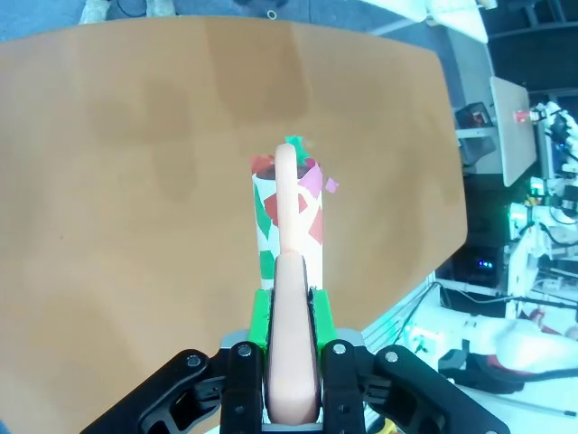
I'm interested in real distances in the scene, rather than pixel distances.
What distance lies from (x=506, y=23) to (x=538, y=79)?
37.04 inches

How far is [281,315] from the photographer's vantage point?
12.4 cm

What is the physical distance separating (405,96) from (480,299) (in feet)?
5.638

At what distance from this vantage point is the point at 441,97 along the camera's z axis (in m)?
0.829

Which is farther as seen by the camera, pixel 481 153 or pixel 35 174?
pixel 481 153

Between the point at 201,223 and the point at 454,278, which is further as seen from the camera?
the point at 454,278

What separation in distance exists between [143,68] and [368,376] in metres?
0.412

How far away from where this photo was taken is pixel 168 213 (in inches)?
15.31

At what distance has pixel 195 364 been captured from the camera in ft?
0.317

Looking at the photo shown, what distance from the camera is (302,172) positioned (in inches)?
7.12

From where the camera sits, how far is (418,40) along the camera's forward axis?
2.351 metres

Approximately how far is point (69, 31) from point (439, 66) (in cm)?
93.2

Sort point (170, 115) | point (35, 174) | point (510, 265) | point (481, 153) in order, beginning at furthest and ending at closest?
point (481, 153) > point (510, 265) > point (170, 115) > point (35, 174)

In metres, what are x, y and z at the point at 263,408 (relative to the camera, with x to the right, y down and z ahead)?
(-0.008, 0.057, 0.089)

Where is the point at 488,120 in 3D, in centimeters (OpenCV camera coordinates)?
(139.9, -71.0, 193.2)

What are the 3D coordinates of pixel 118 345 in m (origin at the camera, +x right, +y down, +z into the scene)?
(-0.210, 0.153, 0.348)

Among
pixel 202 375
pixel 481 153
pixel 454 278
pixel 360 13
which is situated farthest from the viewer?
pixel 454 278

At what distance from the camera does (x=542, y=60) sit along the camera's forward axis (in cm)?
298.7

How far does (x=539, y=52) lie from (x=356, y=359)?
493.0cm

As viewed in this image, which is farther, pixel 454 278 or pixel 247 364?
pixel 454 278

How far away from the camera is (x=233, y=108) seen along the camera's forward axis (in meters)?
0.438

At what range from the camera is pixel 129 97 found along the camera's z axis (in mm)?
348

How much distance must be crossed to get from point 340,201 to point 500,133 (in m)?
1.396
